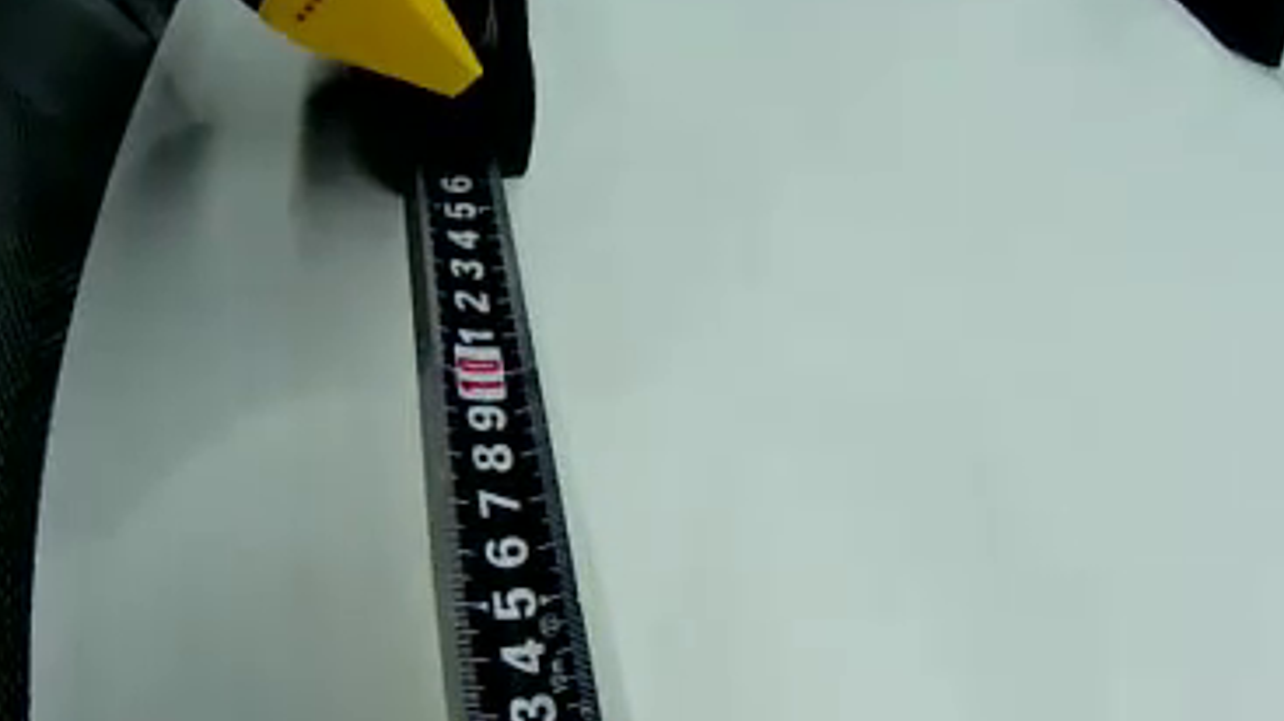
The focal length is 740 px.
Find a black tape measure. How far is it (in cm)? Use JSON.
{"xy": [516, 642], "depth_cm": 12.8}
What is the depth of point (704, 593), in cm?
14.4
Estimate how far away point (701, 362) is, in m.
0.165
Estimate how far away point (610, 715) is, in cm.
13.6
